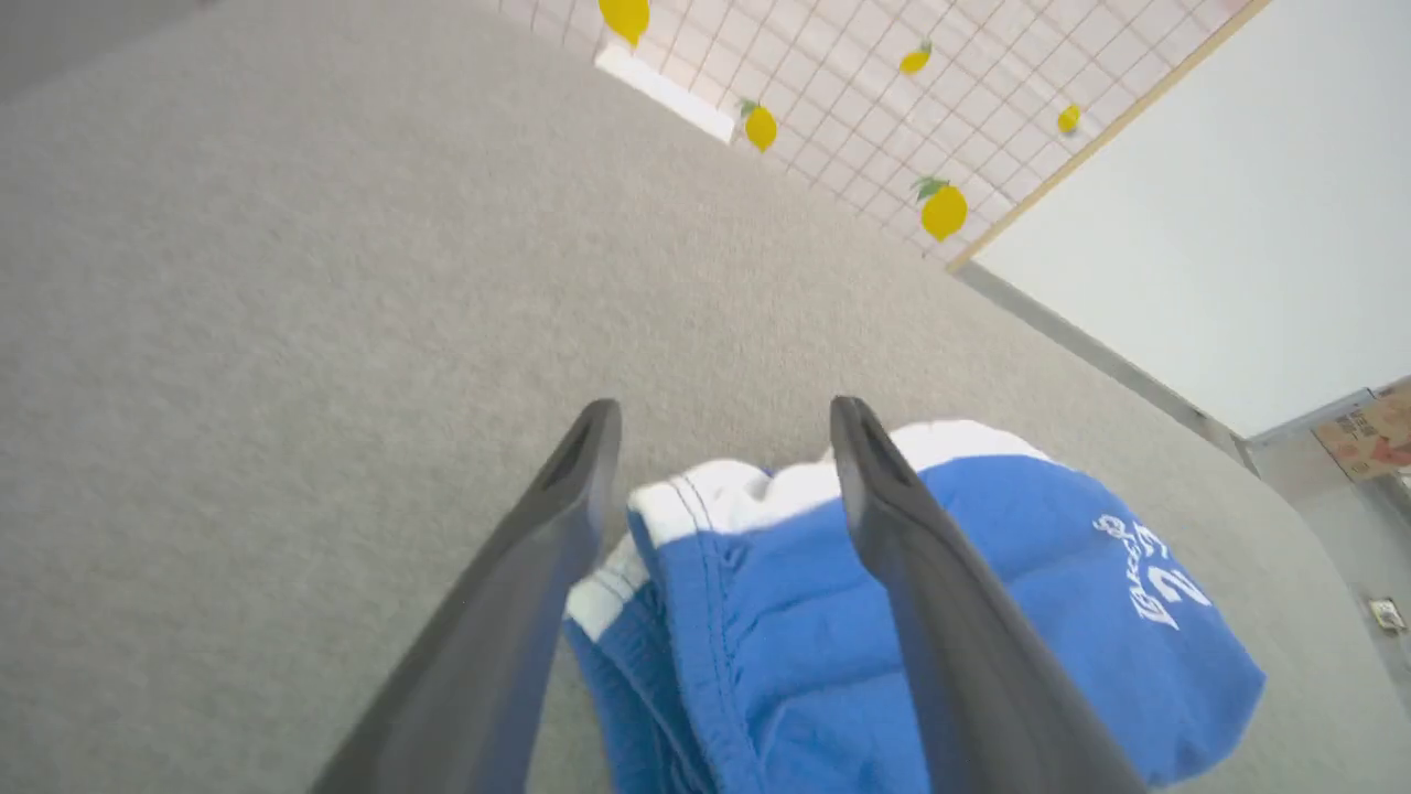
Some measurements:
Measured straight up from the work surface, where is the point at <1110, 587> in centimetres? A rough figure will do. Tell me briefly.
Its height is 4 cm.

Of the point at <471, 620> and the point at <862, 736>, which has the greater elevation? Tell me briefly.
The point at <471, 620> is higher.

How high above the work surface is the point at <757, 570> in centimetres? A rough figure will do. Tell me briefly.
Its height is 4 cm.

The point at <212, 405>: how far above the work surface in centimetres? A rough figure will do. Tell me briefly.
Its height is 0 cm.

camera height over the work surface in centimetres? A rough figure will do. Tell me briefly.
It's 18 cm up.

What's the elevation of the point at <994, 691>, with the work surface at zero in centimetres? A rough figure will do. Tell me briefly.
Its height is 13 cm.

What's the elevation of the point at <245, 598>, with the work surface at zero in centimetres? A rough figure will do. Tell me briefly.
Its height is 0 cm.

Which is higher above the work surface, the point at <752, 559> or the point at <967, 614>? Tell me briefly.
The point at <967, 614> is higher.

